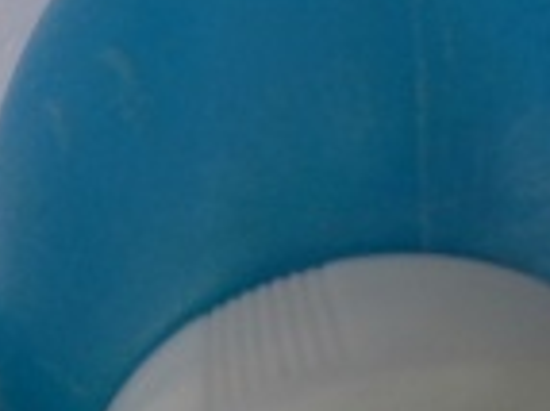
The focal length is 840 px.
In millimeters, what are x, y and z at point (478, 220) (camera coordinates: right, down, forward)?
(19, 1, 82)

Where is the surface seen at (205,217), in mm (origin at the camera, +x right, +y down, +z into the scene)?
(-7, 1, 78)

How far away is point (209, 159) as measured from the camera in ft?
0.26

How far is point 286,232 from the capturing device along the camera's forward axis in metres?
0.08

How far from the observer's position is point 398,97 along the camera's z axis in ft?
0.27

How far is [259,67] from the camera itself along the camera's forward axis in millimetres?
80

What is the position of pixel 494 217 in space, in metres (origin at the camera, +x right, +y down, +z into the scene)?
(0.021, 0.001, 0.082)

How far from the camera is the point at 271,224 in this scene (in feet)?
0.26

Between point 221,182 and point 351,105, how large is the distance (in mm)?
14

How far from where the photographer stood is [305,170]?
0.08 m

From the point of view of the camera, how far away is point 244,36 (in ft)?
0.27

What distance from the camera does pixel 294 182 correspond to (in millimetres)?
79

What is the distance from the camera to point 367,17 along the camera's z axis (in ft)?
0.27
